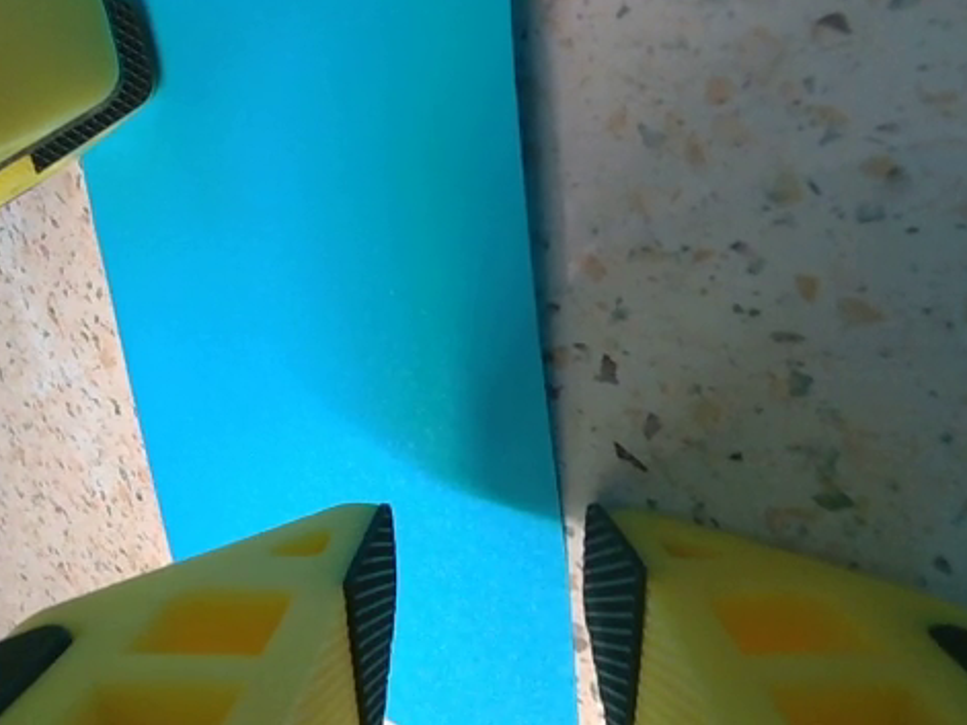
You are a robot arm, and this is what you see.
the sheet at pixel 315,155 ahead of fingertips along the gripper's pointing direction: 28 mm
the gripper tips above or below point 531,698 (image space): above
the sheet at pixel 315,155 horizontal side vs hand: left
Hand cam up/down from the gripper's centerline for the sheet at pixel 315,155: up
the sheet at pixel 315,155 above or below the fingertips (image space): above
